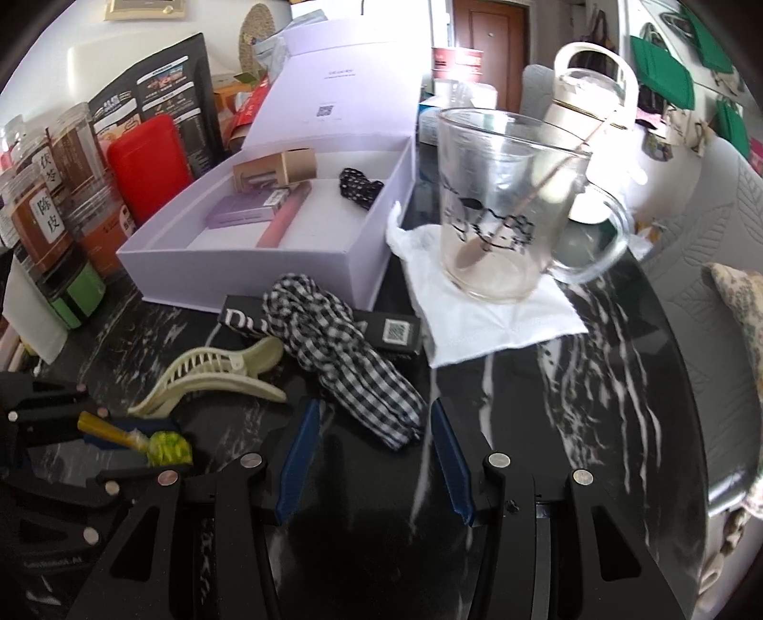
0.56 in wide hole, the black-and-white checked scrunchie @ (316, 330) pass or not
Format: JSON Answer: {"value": false}
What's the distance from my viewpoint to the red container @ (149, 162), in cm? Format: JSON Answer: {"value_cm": 22.6}
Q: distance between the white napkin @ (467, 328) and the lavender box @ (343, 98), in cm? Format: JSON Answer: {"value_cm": 31.6}
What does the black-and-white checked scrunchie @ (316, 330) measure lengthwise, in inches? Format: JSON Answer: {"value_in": 3.8}
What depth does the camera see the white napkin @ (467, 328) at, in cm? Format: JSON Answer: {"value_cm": 16.6}
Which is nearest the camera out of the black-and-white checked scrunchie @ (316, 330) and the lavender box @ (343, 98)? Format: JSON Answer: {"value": "black-and-white checked scrunchie"}
